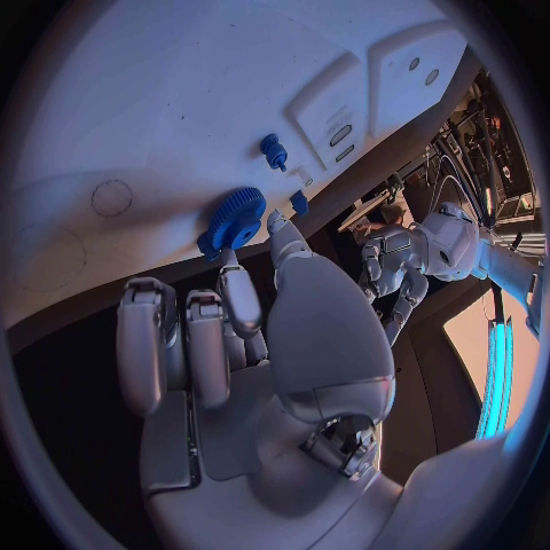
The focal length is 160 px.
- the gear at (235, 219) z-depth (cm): 12.7
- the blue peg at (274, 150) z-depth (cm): 8.8
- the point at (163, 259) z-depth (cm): 13.6
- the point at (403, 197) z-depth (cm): 107.9
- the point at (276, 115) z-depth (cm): 7.4
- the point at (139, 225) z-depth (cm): 8.0
